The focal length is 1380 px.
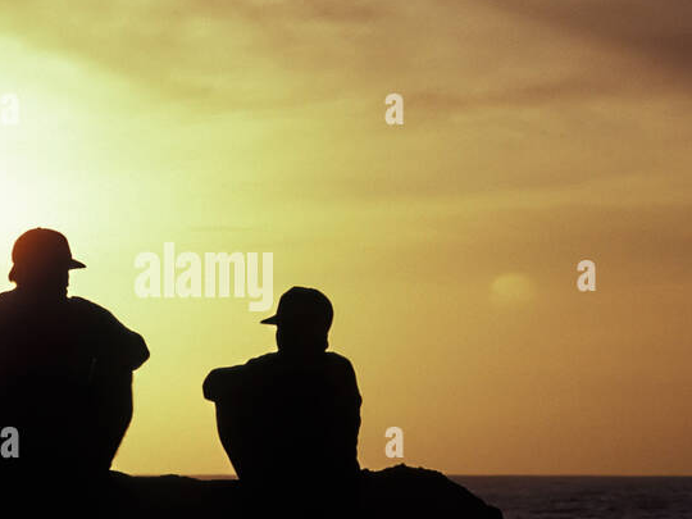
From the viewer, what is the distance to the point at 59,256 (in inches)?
244

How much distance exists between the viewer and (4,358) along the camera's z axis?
6098 millimetres

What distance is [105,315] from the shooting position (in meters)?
6.37

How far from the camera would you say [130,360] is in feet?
21.0

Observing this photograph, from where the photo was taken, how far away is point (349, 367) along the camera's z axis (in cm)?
716
